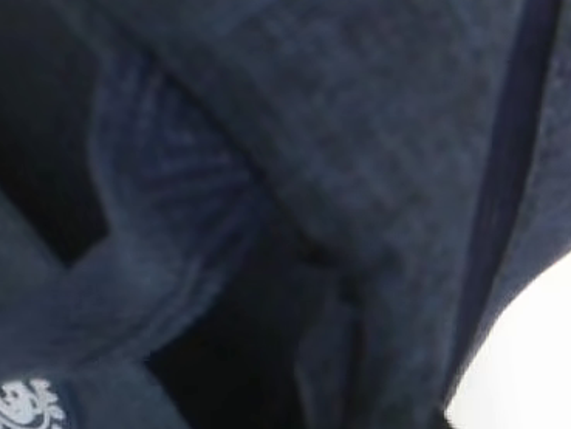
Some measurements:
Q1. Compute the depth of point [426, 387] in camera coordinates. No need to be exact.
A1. Estimated at 89 mm.

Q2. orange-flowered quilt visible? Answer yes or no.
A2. No

